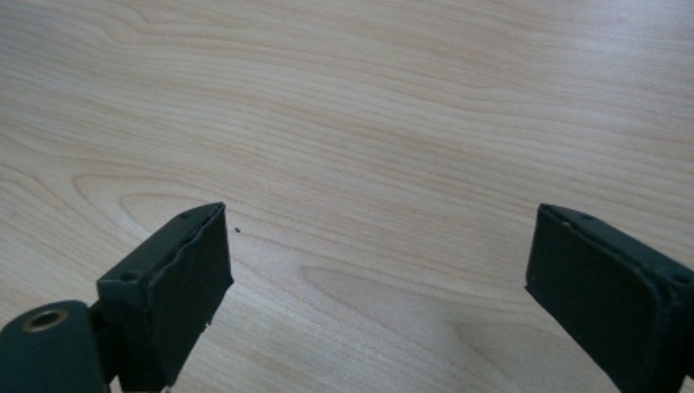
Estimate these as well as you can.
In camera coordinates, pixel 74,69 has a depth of 20.7 centimeters.
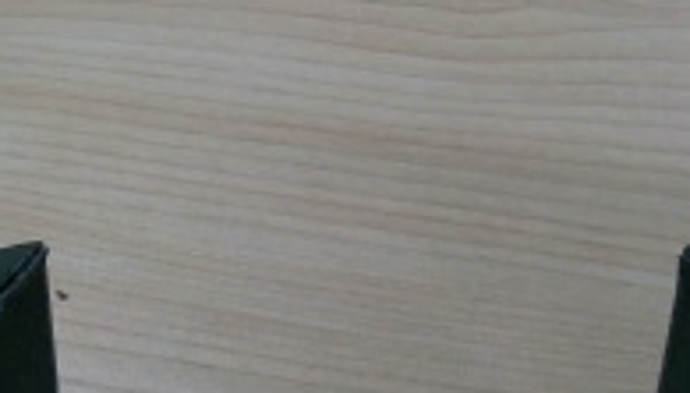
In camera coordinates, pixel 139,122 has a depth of 18.3 centimeters.
